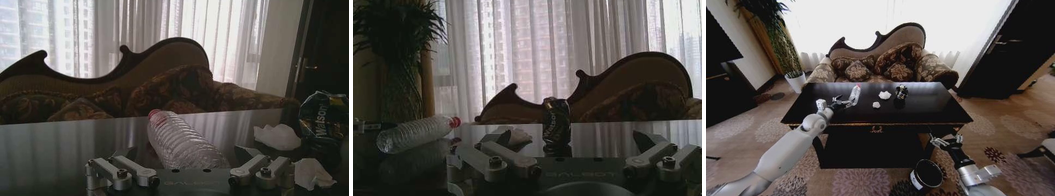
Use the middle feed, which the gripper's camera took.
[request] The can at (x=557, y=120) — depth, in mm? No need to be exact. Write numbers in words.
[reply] five hundred thirty-two millimetres
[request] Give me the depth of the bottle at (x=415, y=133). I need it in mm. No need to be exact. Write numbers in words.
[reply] five hundred eighty millimetres
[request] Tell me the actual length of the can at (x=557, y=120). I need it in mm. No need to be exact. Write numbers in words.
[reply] ninety-five millimetres
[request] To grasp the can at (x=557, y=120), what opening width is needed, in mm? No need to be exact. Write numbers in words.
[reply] sixty millimetres
